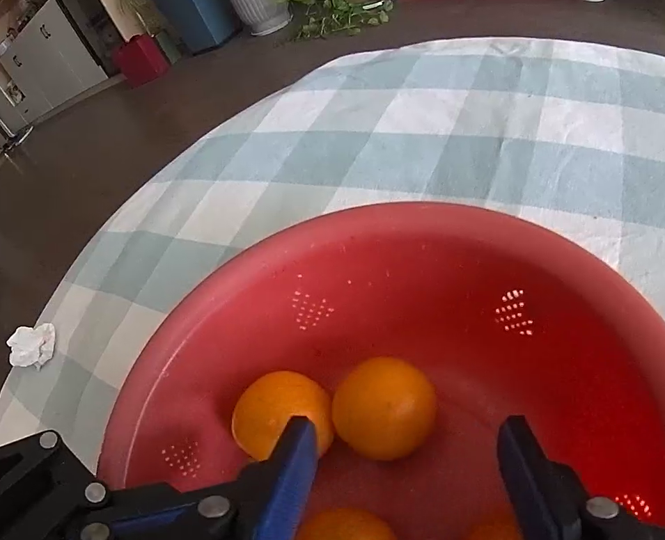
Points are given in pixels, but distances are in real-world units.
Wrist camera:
The segment joining point (161, 456) and point (614, 316) has a length of 16cm.
Point (337, 108) lies at a distance from point (487, 237) of about 22cm.
In this image, the depth of point (614, 316) is roughly 10cm.
